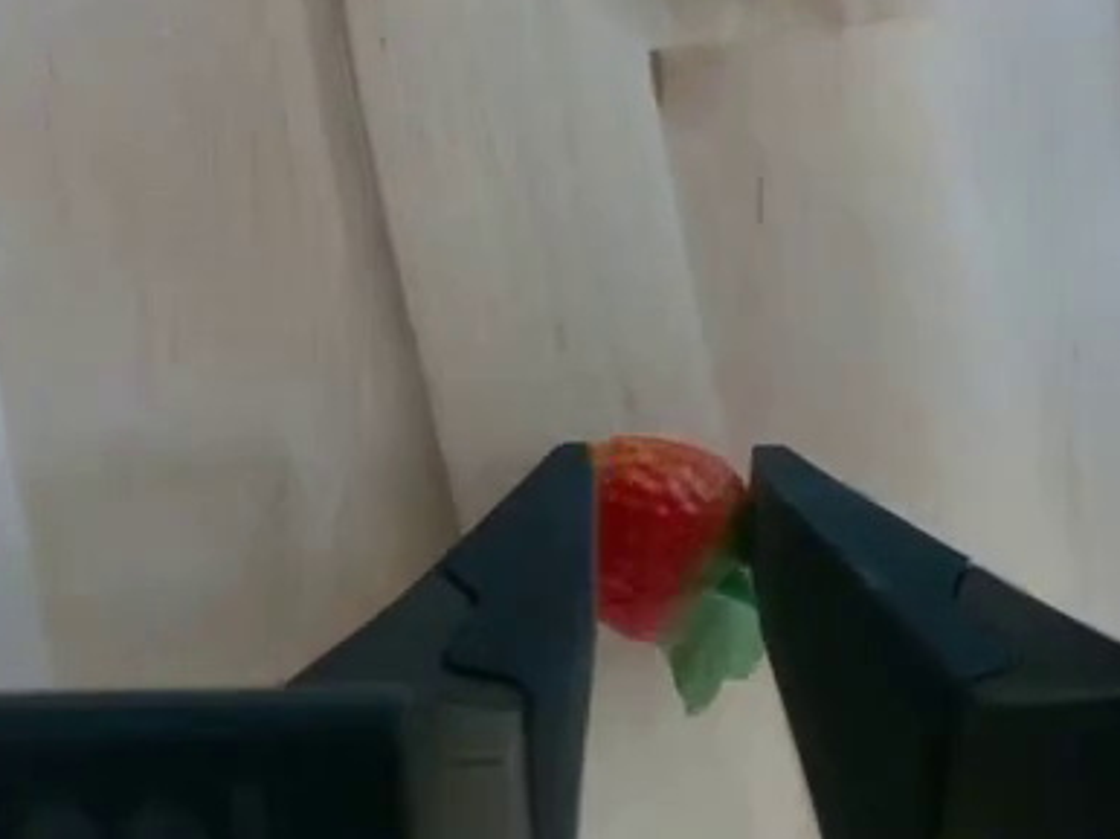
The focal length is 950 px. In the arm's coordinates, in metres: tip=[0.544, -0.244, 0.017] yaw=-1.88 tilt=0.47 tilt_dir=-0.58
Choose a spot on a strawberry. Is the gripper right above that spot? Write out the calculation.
Strawberry: pixel (663, 526)
Where the gripper would land: (697, 482)
Offset right in the image ≈ -0.004 m
Offset up in the image ≈ -0.006 m
Image right, in the arm's axes = (cos(yaw), sin(yaw)) = (cos(-1.88), sin(-1.88)) = (-0.304, -0.953)
Image up, in the arm's axes = (-sin(yaw), cos(yaw)) = (0.953, -0.304)
Move = offset right × image right + offset up × image up = -0.004 × (-0.304, -0.953) + (-0.006) × (0.953, -0.304) = (-0.005, 0.006) m
Goal = tip + move = (0.544, -0.244) + (-0.005, 0.006) = (0.539, -0.238) m
Length of the move = √((-0.005)² + 0.006²) = 0.008 m
Lined up (within 0.02 m)? 0.008 < 0.02, so yes
